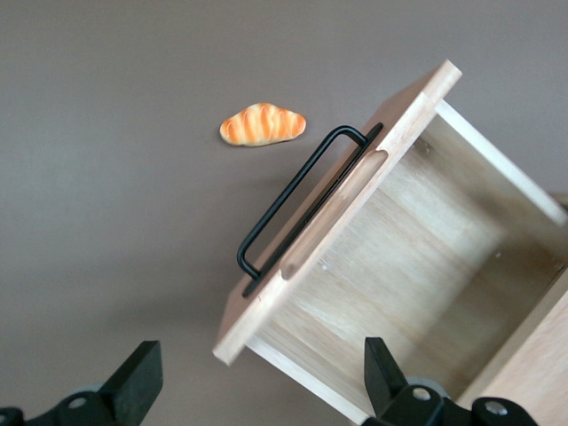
The orange toy croissant @ (263, 123) measures 6.2 centimetres across.
Lengthwise, the orange toy croissant @ (263, 123) comes in at around 12.8 centimetres.
